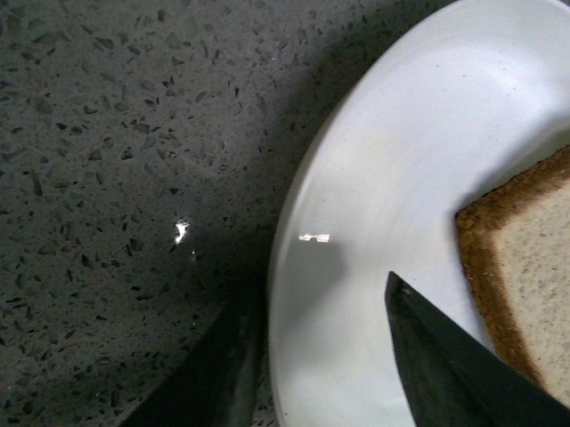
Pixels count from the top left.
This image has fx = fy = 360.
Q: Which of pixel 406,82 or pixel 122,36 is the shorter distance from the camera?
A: pixel 122,36
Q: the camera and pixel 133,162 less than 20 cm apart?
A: yes
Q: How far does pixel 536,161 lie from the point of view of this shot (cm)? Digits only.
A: 13.2
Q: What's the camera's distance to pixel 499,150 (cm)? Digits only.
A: 12.5
